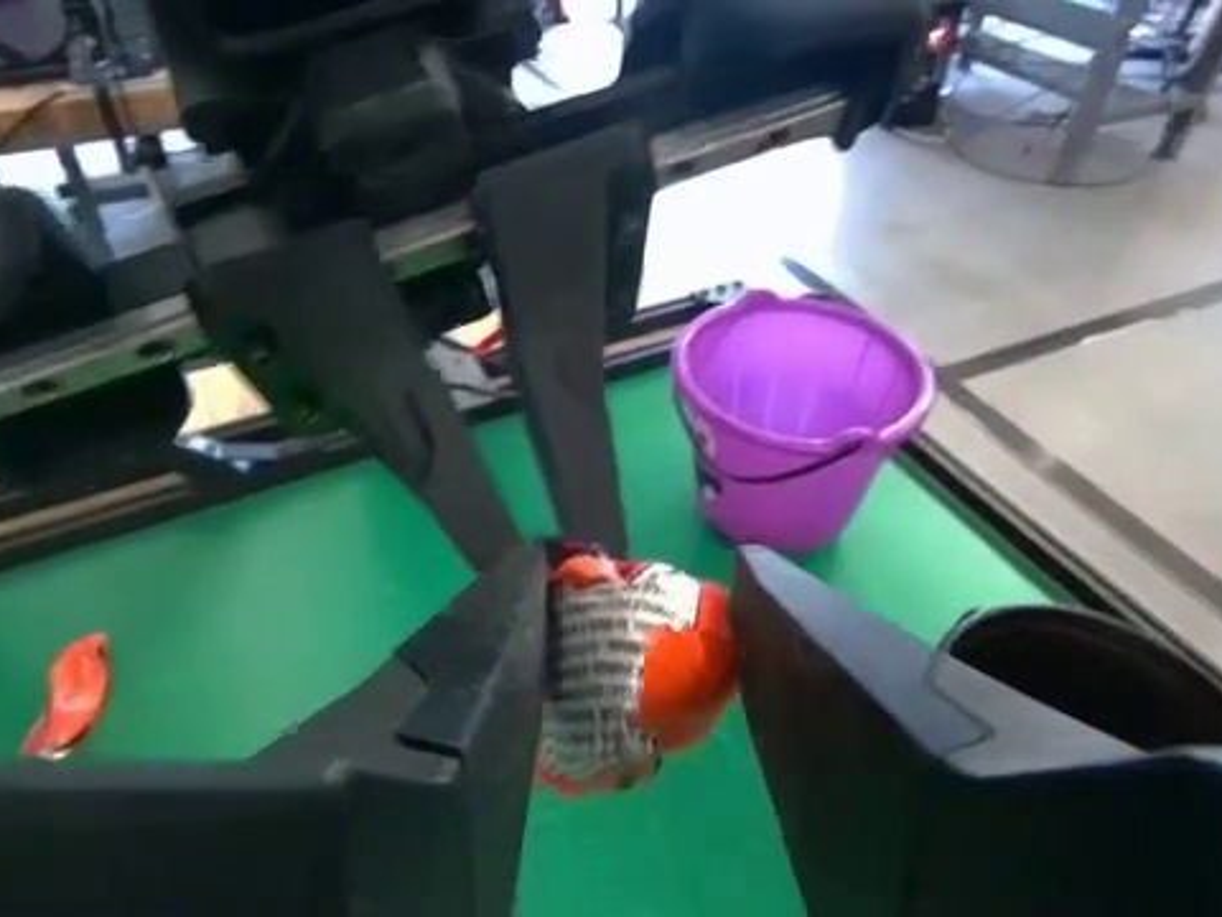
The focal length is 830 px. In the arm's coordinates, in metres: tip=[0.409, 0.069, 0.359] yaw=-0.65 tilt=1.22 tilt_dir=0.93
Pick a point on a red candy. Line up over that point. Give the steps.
Red candy: pixel (622, 668)
Spot straight below the gripper: (662, 595)
Offset right in the image ≈ -0.006 m
Offset up in the image ≈ -0.011 m
Image right, in the arm's axes = (cos(yaw), sin(yaw)) = (cos(-0.65), sin(-0.65)) = (0.796, -0.605)
Image up, in the arm's axes = (-sin(yaw), cos(yaw)) = (0.605, 0.796)
Move = offset right × image right + offset up × image up = -0.006 × (0.796, -0.605) + (-0.011) × (0.605, 0.796) = (-0.011, -0.005) m
Target = tip + move = (0.409, 0.069) + (-0.011, -0.005) = (0.398, 0.064) m
Distance to move = √((-0.011)² + (-0.005)²) = 0.012 m
Already lined up (within 0.02 m)? 0.012 < 0.02, so yes
